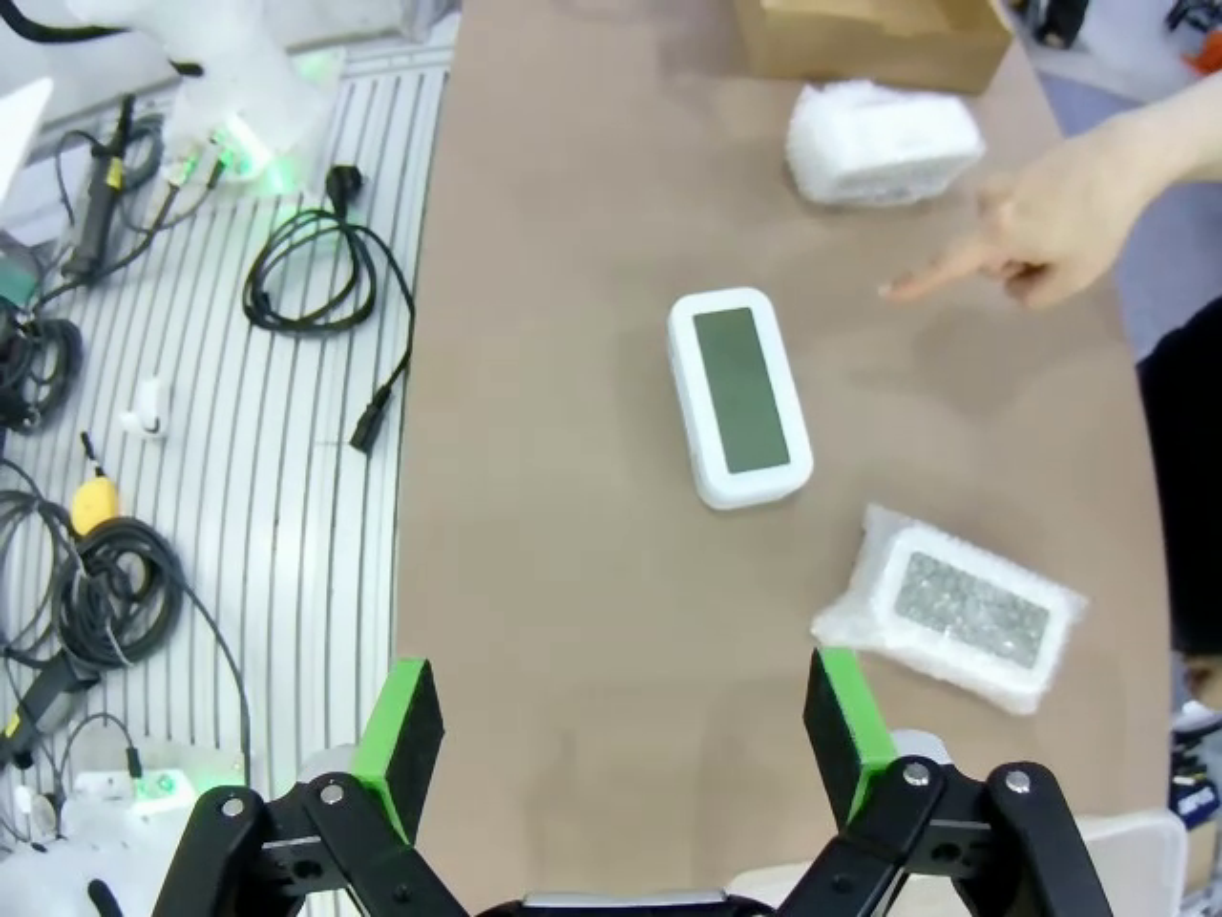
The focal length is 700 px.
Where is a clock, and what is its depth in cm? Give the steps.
Position in the image: (737, 396)
Edges: (717, 290), (761, 503)
Size in pixels = sqrt((761 - 717)^2 + (503 - 290)^2) = 217 px
Physical size: about 14.1 cm
Depth = focal length * physical size / size in pixels = 700 * 14.1 / 217 = 45.5 cm
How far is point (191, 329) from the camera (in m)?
0.64
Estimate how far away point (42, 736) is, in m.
0.53
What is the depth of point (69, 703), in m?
0.54
